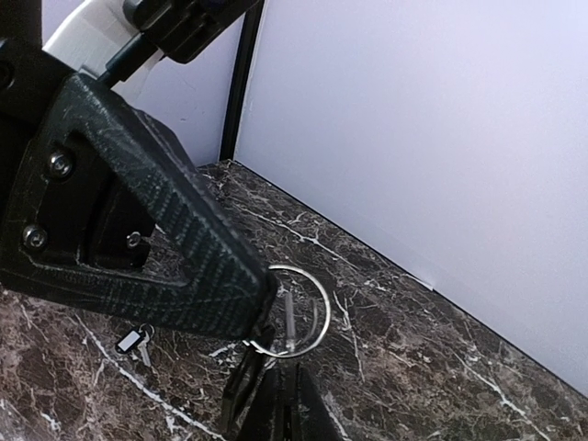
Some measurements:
Pixel x=28, y=162 is at a depth of 2.6 in.
With pixel x=73, y=351 set to zero depth, pixel x=522, y=217 sits at 5.5 in.
The camera's distance to pixel x=518, y=47 comes out to 14.4 in.
From where the picture was taken, pixel x=368, y=238 is about 26.6 in away.
